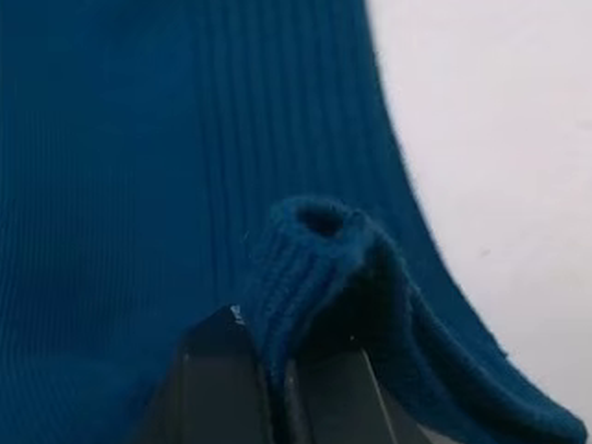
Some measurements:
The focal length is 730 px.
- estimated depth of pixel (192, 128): 14.1 cm
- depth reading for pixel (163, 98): 14.6 cm
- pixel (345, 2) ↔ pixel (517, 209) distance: 5.3 cm
